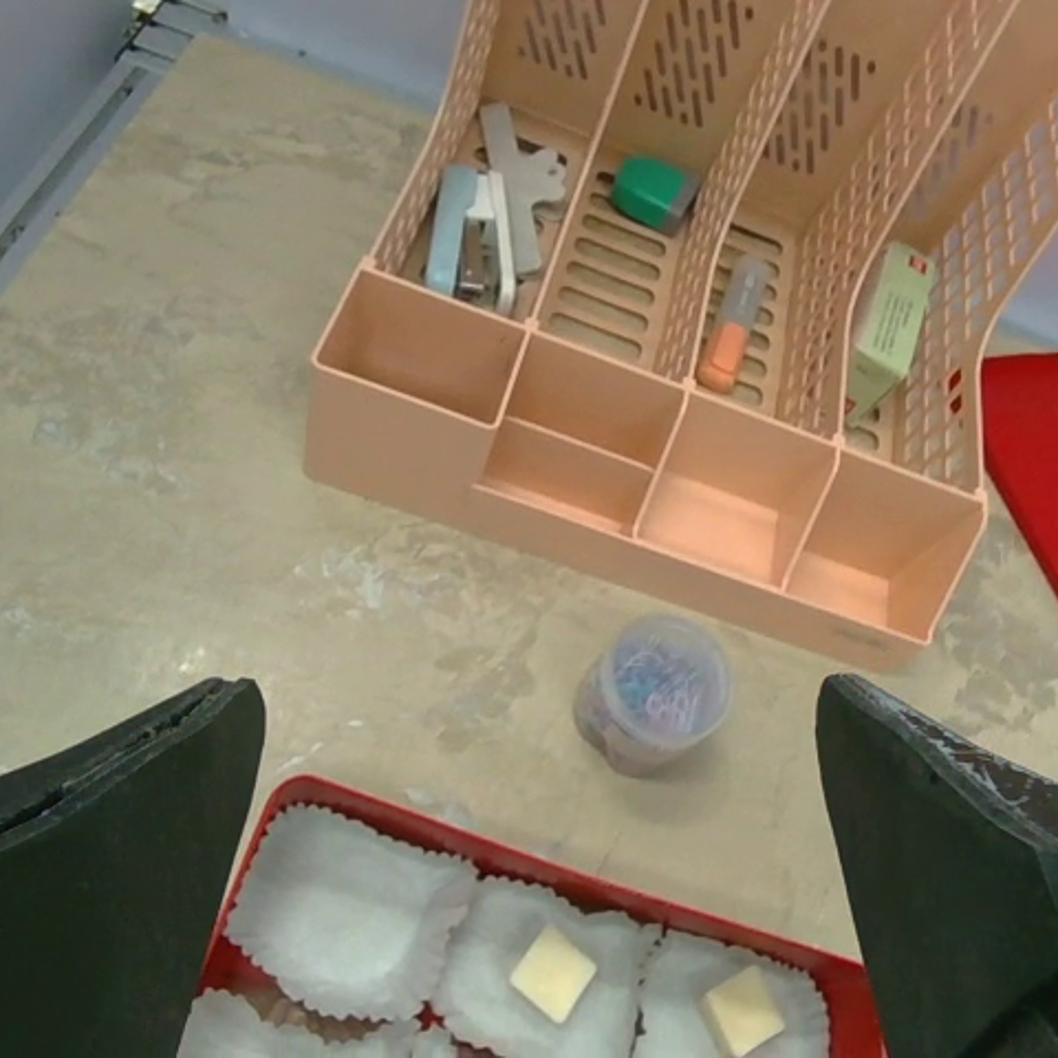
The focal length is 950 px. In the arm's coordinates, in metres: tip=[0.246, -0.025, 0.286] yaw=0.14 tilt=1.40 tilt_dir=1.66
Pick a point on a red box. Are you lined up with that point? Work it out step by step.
Red box: at (417, 832)
Going straight down, the gripper lands at: (376, 952)
Error right in the image: about 0.010 m
Error up in the image: about 0.042 m
Image right, in the arm's axes = (cos(yaw), sin(yaw)) = (cos(0.14), sin(0.14)) = (0.990, 0.140)
Image up, in the arm's axes = (-sin(yaw), cos(yaw)) = (-0.140, 0.990)
Move = error right * image right + error up * image up = 0.010 * (0.990, 0.140) + 0.042 * (-0.140, 0.990) = (0.004, 0.043) m
Target = tip + move = (0.246, -0.025) + (0.004, 0.043) = (0.250, 0.018) m
Length of the move = sqrt(0.004^2 + 0.043^2) = 0.043 m
Lined up (within 0.02 m)? 0.043 >= 0.02, so no
